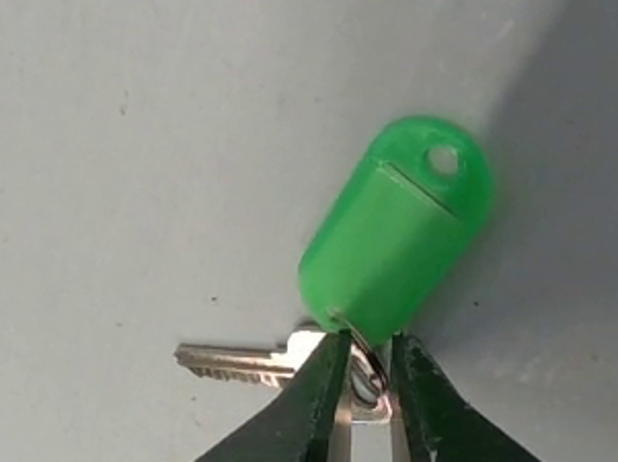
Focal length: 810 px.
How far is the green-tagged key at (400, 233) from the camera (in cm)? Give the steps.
Real span ≈ 2.3 cm
Edges: (338, 195), (450, 264)
Span in the image = √((450 − 338)² + (264 − 195)²) = 132 px
Distance from the camera = focal length × real span ÷ span in the image = 810 × 2.3 ÷ 132 = 14.1 cm
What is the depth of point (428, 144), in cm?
12.8
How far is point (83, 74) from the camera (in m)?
0.152
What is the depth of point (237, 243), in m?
0.158
